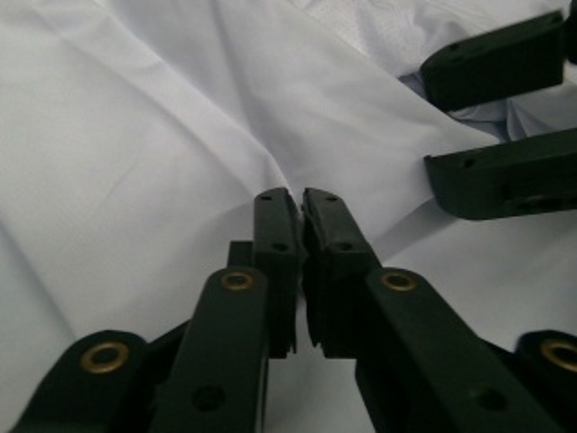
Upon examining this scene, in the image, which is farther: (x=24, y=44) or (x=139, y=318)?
(x=24, y=44)

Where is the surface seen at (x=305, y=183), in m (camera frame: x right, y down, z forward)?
(0.005, -0.011, 0.127)

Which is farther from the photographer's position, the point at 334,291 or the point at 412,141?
the point at 412,141

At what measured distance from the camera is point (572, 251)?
15.4 centimetres

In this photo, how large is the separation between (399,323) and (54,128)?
0.093 metres

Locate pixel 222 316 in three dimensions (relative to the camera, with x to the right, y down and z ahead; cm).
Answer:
(-1.1, 1.6, 6.3)

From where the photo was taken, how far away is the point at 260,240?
0.084m

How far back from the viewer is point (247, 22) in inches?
5.33

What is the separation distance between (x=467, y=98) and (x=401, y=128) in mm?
41

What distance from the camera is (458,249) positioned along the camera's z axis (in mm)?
138

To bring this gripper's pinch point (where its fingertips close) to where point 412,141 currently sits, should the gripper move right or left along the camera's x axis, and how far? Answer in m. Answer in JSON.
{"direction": "right", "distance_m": 0.039}

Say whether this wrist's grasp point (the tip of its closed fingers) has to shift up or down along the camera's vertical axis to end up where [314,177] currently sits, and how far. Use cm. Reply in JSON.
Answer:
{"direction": "up", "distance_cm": 2.0}

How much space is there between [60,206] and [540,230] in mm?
164

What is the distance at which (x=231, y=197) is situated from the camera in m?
0.107

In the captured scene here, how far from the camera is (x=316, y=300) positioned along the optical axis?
0.278 feet

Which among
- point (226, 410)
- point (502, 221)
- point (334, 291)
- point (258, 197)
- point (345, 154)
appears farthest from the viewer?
point (502, 221)

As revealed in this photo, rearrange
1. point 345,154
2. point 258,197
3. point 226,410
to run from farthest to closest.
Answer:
point 345,154 → point 258,197 → point 226,410

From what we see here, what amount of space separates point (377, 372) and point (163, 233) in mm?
58

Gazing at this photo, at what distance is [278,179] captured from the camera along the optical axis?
0.401 ft

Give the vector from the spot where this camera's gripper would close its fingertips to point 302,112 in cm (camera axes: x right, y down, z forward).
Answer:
(0.1, -4.2, 1.6)

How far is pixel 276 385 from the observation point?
86 millimetres

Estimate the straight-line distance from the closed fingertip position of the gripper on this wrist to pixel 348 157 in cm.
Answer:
3.5

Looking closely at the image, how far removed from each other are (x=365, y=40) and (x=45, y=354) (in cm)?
16.7

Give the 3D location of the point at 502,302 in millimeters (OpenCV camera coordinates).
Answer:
(70, 28, 132)

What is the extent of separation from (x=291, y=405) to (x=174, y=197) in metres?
0.057

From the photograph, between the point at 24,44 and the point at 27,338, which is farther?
the point at 24,44

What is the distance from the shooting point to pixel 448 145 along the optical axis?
140 mm
